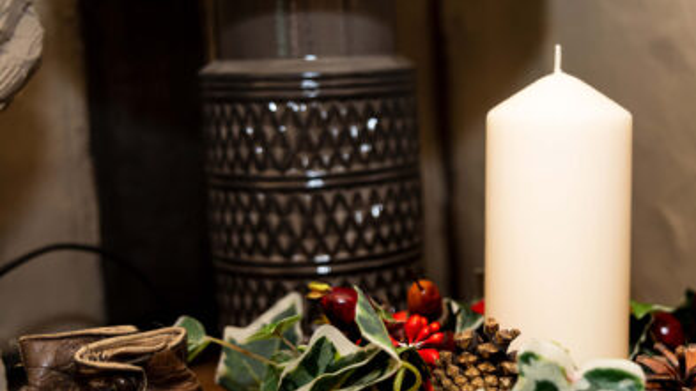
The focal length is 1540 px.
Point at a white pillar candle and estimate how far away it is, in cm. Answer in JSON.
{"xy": [560, 216], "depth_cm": 72.8}
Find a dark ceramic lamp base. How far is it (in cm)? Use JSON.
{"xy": [310, 140], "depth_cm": 90.5}
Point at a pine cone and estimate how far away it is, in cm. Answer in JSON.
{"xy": [477, 368], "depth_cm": 72.0}
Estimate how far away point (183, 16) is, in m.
1.068
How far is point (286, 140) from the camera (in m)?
0.904
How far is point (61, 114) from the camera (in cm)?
102.1
